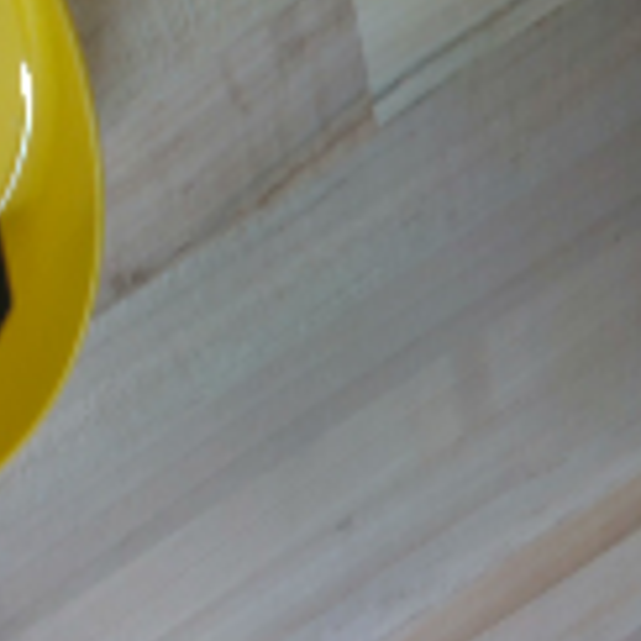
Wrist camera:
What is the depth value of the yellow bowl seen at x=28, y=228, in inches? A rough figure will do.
6 inches.
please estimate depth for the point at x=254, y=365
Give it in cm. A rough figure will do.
Its depth is about 21 centimeters.
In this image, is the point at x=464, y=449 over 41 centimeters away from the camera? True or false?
False.
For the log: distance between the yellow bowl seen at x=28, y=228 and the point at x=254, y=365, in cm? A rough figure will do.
That's roughly 8 centimeters.
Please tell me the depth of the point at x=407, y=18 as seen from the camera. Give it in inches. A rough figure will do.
About 7 inches from the camera.
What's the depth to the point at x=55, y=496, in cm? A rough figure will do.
Close to 21 centimeters.
